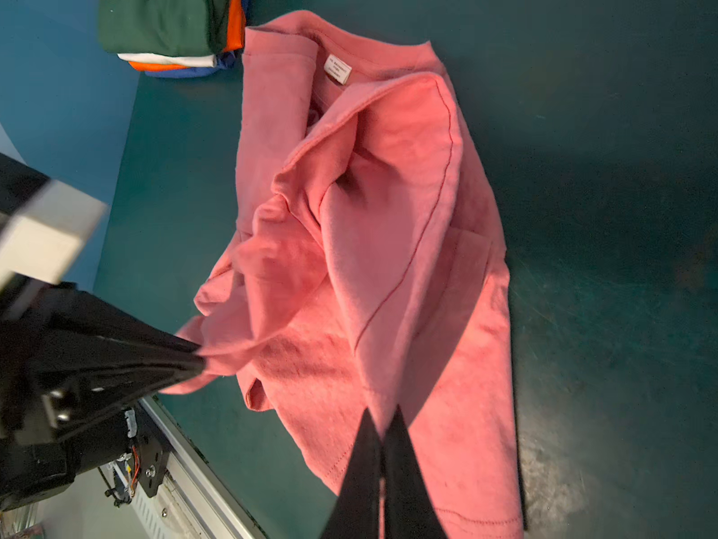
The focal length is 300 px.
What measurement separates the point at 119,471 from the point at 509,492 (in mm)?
534

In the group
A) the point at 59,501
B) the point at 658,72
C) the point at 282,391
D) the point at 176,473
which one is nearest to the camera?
the point at 658,72

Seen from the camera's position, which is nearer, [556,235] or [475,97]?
[556,235]

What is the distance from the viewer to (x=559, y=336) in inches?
7.25

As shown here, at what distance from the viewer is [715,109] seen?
14.7 centimetres

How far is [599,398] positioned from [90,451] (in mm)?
548

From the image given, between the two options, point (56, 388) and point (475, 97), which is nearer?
point (56, 388)

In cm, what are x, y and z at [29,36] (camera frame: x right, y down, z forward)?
(-51.0, -33.9, 48.0)

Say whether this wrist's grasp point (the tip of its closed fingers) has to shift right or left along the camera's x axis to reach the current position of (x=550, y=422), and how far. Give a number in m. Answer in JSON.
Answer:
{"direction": "right", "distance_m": 0.114}

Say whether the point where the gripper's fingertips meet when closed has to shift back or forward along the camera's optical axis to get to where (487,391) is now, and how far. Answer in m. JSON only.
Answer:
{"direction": "forward", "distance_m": 0.099}

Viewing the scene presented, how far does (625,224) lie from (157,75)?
662 millimetres

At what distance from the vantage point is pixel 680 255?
6.06 inches

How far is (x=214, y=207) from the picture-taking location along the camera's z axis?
403 mm

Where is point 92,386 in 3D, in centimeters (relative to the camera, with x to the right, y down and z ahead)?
(-14.6, 6.0, 17.9)

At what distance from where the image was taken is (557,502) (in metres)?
0.18

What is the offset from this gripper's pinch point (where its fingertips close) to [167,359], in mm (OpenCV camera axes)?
(-119, 5, 94)

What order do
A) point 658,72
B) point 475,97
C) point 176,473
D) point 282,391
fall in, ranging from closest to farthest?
point 658,72
point 475,97
point 282,391
point 176,473

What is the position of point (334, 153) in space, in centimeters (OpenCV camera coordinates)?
(-1.6, -7.3, 20.1)

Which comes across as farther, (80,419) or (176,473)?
(176,473)

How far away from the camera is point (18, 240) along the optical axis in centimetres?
13.6

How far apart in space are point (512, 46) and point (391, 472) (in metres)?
0.26

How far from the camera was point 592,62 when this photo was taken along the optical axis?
17.9cm

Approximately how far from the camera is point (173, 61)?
42.4 centimetres

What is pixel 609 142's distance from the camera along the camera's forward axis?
17.3cm

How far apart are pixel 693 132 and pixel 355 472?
0.23m

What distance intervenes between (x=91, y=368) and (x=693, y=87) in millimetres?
359

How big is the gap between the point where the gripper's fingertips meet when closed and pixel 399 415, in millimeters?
14
